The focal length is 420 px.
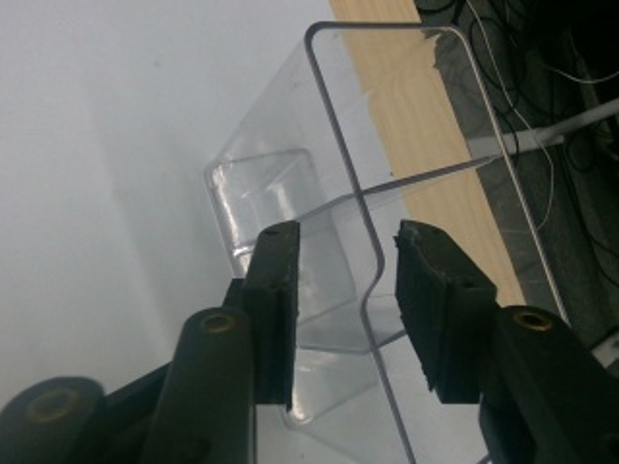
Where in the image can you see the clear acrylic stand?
(327, 182)

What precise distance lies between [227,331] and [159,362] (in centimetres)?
11.4

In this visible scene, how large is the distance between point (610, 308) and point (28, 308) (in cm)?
179.0

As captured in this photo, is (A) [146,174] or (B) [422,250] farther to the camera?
(A) [146,174]

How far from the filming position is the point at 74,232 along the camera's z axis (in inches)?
6.30

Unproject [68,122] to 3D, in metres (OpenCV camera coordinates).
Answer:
(-0.096, -0.044, 0.167)

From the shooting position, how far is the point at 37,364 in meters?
0.147

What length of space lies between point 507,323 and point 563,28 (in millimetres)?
1692

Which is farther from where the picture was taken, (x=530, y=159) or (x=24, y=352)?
(x=530, y=159)

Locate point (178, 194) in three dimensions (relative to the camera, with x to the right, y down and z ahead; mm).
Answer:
(-57, -16, 182)

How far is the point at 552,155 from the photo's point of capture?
1.484 metres

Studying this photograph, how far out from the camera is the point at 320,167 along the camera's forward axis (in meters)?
0.116

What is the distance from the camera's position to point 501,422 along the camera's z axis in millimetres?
68

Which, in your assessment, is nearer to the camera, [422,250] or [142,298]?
[422,250]

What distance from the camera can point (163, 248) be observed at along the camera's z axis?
0.174 metres

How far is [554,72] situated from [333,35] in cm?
179.7

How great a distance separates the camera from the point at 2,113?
157 millimetres

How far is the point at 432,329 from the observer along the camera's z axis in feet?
0.270
